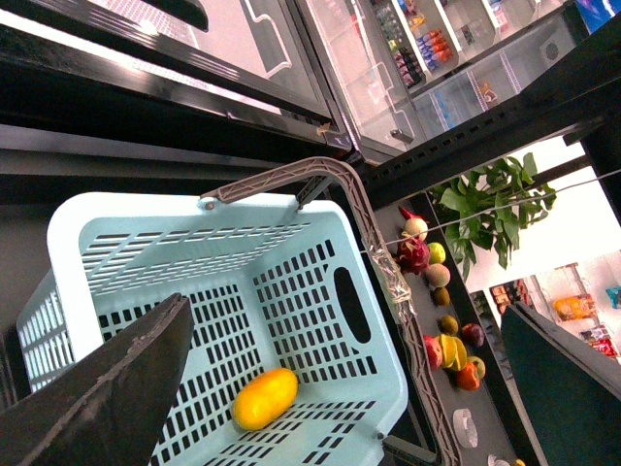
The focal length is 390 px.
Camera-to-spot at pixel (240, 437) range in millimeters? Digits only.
502
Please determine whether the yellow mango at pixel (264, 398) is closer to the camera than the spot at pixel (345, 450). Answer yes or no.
no
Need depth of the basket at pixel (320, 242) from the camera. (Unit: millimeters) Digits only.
545
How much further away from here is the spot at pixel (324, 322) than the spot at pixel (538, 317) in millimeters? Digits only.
461
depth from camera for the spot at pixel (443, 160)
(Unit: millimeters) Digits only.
728
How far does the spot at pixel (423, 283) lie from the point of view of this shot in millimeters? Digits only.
1352
